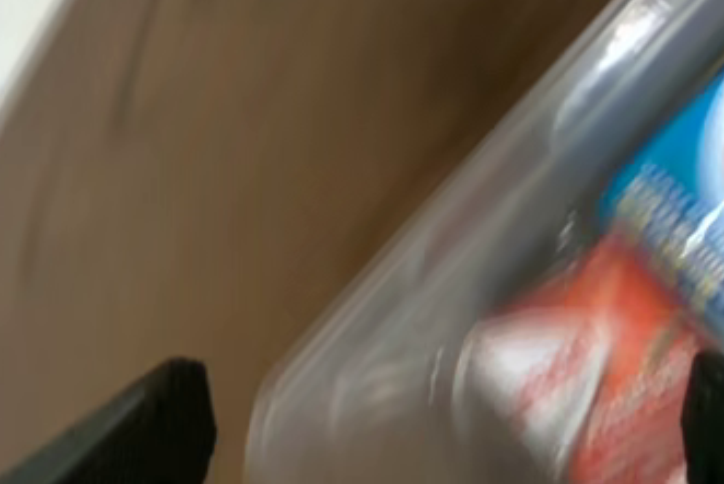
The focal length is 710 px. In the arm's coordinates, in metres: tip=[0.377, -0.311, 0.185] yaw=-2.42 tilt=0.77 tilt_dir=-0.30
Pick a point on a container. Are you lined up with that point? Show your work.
Container: at (368, 463)
Where the gripper would land, going straight down: (637, 320)
Offset right in the image: about -0.127 m
Offset up in the image: about -0.068 m
Image right, in the arm's axes = (cos(yaw), sin(yaw)) = (cos(-2.42), sin(-2.42)) = (-0.751, -0.661)
Image up, in the arm's axes = (-sin(yaw), cos(yaw)) = (0.661, -0.751)
Move = offset right * image right + offset up * image up = -0.127 * (-0.751, -0.661) + (-0.068) * (0.661, -0.751) = (0.050, 0.135) m
Goal = tip + move = (0.377, -0.311) + (0.050, 0.135) = (0.427, -0.176) m
Length of the move = sqrt(0.050^2 + 0.135^2) = 0.144 m
Lined up (within 0.02 m)? 0.144 >= 0.02, so no
